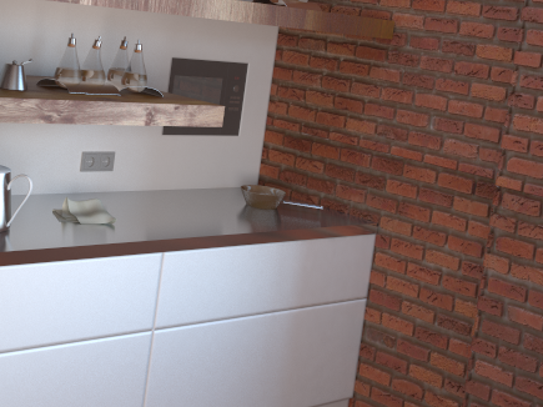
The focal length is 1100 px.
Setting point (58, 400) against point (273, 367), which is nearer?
point (58, 400)

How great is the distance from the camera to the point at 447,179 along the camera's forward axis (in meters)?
4.40

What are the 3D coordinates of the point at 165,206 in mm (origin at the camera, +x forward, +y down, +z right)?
(4359, 10, -420)

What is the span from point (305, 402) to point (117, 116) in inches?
62.1

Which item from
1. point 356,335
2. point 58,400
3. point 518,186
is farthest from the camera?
point 356,335

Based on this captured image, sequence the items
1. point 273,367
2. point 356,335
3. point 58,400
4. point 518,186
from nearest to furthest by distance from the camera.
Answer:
1. point 58,400
2. point 518,186
3. point 273,367
4. point 356,335

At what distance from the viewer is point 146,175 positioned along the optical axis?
182 inches

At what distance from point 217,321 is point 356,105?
1.19 meters

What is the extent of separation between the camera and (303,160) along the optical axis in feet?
16.2

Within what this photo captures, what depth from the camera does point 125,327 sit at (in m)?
3.77

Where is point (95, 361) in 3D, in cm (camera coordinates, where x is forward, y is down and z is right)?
(370, 52, -58)

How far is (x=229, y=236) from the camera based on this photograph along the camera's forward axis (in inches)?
158

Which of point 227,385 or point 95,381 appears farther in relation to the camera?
point 227,385

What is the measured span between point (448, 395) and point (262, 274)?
2.99ft

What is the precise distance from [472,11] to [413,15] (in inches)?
11.3

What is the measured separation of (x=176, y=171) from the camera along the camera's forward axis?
15.6 ft

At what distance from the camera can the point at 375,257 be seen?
4.69m

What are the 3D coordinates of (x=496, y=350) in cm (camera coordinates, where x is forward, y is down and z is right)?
(414, 53, 82)

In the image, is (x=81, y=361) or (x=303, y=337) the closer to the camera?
(x=81, y=361)

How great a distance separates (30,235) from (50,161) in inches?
28.6

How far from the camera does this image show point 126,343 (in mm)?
3787

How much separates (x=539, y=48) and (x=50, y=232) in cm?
184

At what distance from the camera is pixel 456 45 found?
434 cm
